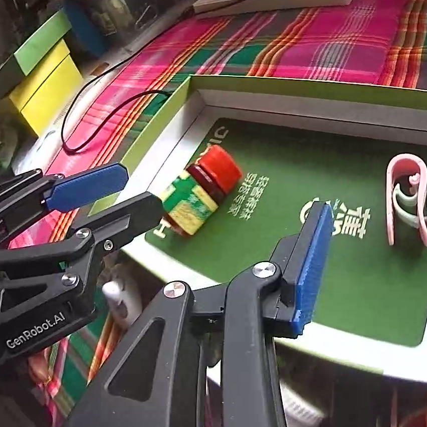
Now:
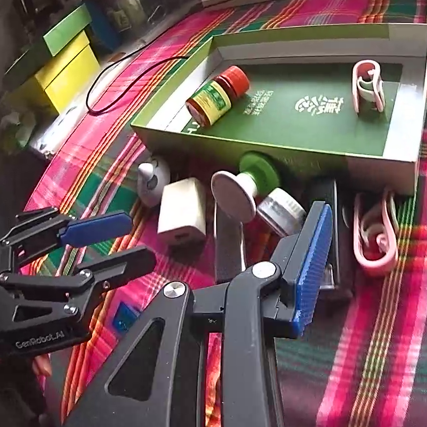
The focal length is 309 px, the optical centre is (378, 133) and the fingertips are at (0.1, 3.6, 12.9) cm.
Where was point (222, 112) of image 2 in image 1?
[203, 219]
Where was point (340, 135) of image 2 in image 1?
[365, 278]
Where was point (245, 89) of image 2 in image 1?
[233, 183]
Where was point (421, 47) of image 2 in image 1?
out of view
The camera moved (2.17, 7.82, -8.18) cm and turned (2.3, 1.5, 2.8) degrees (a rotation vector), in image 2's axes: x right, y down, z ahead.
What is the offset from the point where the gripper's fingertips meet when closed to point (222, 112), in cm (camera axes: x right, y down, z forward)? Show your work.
In image 1: (203, 219)
Lens distortion: too large to triangulate
Depth by eye ≈ 24.4 cm
Right of the camera ≈ -13.6 cm
Down from the camera ≈ -1.8 cm
From the fingertips = (right, down, depth) - fingertips = (-13.6, -1.8, 24.4) - (0.1, 3.6, 12.9) = (-13.7, -5.4, 11.5) cm
Between the fingers? no
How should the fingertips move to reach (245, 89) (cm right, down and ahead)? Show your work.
In image 1: (233, 183)
Lens distortion: noticeable, but triangulation still works here
Corrected for the turn = (233, 183) rotated by (-2.3, -1.5, -2.8) degrees = (225, 204)
Parallax in y = 204 - 89 = 115 px
Pixels from centre = 204 - 133 = 71 px
Depth = (focal length × move down - pixels from centre × move ahead) / parallax = (309 × 7.82 - 71 × (-8.18)) / 115 = (2416.38 - (-580.78)) / 115 = 2997.16 / 115 = 26.1 cm
Right of the camera ≈ -12.2 cm
Down from the camera ≈ -3.9 cm
From the fingertips = (right, down, depth) - fingertips = (-12.2, -3.9, 26.1) - (0.1, 3.6, 12.9) = (-12.3, -7.5, 13.2) cm
Between the fingers? no
